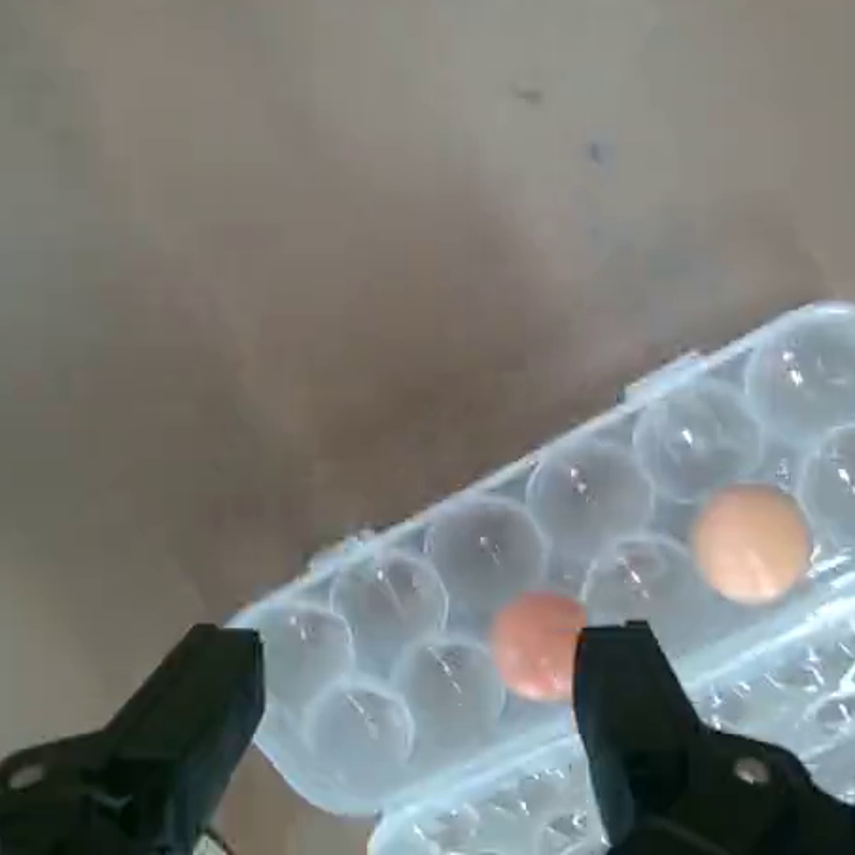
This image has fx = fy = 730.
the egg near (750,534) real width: 4cm
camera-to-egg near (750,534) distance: 27cm
